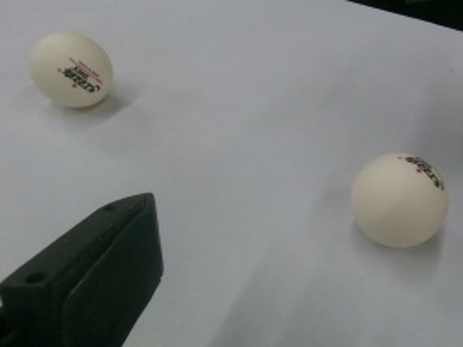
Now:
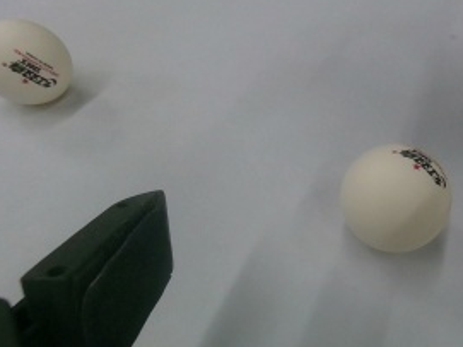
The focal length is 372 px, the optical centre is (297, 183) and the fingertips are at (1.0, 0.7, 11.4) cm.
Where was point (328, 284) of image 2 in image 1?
[337, 274]
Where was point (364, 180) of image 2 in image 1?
[372, 181]
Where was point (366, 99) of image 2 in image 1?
[372, 119]
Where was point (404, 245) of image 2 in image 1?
[405, 240]
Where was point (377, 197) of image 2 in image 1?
[384, 195]
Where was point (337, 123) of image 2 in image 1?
[346, 138]
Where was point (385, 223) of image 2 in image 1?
[390, 218]
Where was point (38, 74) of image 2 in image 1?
[86, 80]
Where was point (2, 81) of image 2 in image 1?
[54, 84]
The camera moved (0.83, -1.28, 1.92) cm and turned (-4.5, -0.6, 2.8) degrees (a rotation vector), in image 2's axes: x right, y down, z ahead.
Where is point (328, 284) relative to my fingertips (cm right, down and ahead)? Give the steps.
In image 1: (337, 274)
Lens distortion: small
Corrected for the turn = (337, 274) rotated by (4.5, 0.6, -2.8) degrees = (344, 242)
Parallax in y = 242 - 284 = -42 px
Pixels from centre = 242 - 183 = 59 px
Depth = (focal length * move down - pixels from centre * move ahead) / parallax = (372 * (-1.28) - 59 * 1.92) / (-42) = (-476.16 - 113.28) / (-42) = -589.44 / (-42) = 14.0 cm
Right of the camera = (x - centre x) * depth / focal length = (328 - 297) * 14.0 / 372 = 1.2 cm
Down from the camera = (y - centre y) * depth / focal length = (284 - 183) * 14.0 / 372 = 3.8 cm
From the fingertips = (right, down, depth) - fingertips = (1.2, 3.8, 14.0) - (1.0, 0.7, 11.4) = (0.2, 3.1, 2.6) cm
If I closed now, would that point be between the fingertips? no
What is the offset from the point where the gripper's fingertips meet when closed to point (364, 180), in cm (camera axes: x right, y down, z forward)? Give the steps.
In image 1: (372, 181)
Lens distortion: small
Corrected for the turn = (372, 181) rotated by (4.5, 0.6, -2.8) degrees = (375, 148)
Parallax in y = 148 - 180 = -32 px
Pixels from centre = 148 - 183 = -35 px
Depth = (focal length * move down - pixels from centre * move ahead) / parallax = (372 * (-1.28) - (-35) * 1.92) / (-32) = (-476.16 - (-67.2)) / (-32) = -408.96 / (-32) = 12.8 cm
Right of the camera = (x - centre x) * depth / focal length = (364 - 297) * 12.8 / 372 = 2.3 cm
Down from the camera = (y - centre y) * depth / focal length = (180 - 183) * 12.8 / 372 = -0.1 cm
From the fingertips = (right, down, depth) - fingertips = (2.3, -0.1, 12.8) - (1.0, 0.7, 11.4) = (1.3, -0.8, 1.4) cm
If I closed now, would that point be between the fingertips? no
